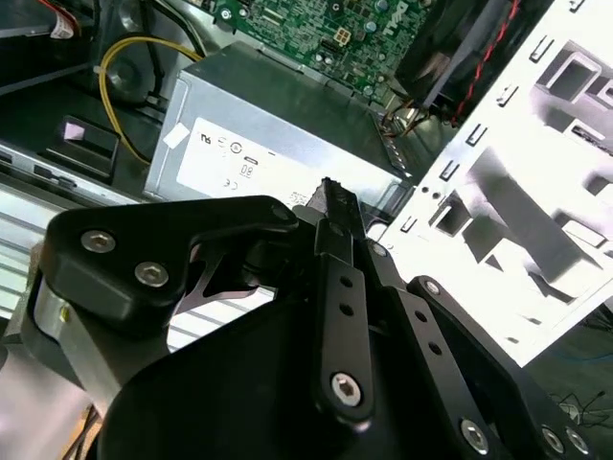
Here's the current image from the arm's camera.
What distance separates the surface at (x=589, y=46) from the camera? approx. 12.4 inches
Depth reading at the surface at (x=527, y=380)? approx. 3.7 inches
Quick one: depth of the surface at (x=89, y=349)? approx. 2.8 inches
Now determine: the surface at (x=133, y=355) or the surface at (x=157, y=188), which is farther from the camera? the surface at (x=157, y=188)
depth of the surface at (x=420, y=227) approx. 8.6 inches
